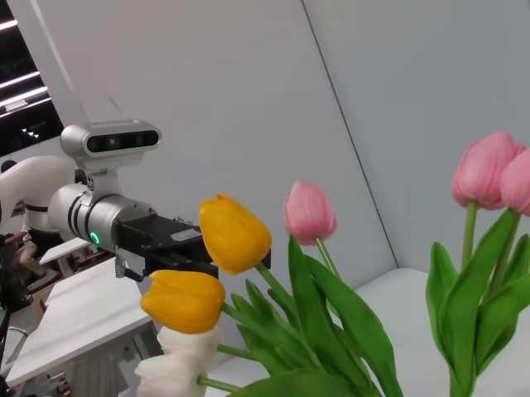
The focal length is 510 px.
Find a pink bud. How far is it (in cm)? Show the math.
Location: (308, 211)
Endpoints: (284, 212), (333, 212)
Size in the image = 333 - 284 = 49 px
True size: about 3.2 cm
Depth = focal length * true size / size in the image = 510 * 3.2 / 49 = 33.3 cm
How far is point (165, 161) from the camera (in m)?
0.761
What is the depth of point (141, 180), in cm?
75.2
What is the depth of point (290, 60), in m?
0.802
